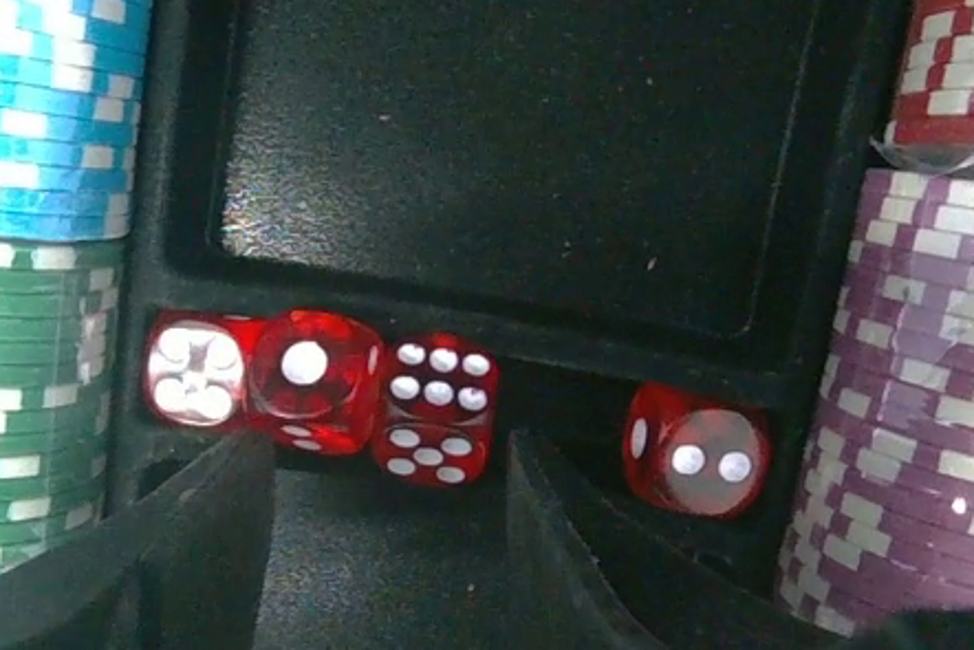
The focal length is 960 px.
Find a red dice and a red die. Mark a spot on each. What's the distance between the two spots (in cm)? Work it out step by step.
Red dice: at (433, 441), depth ≈ 14.6 cm
Red die: at (693, 437), depth ≈ 14.2 cm
Offset in the image plane ≈ 3.9 cm
Depth offset = 14.6 - 14.2 = 0.4 cm
Total distance = √(offset in the image plane² + depth offset²) = √(3.9² + 0.4²) = 3.9 cm
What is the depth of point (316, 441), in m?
0.15
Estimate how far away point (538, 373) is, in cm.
15.7
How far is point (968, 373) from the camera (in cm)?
11.9
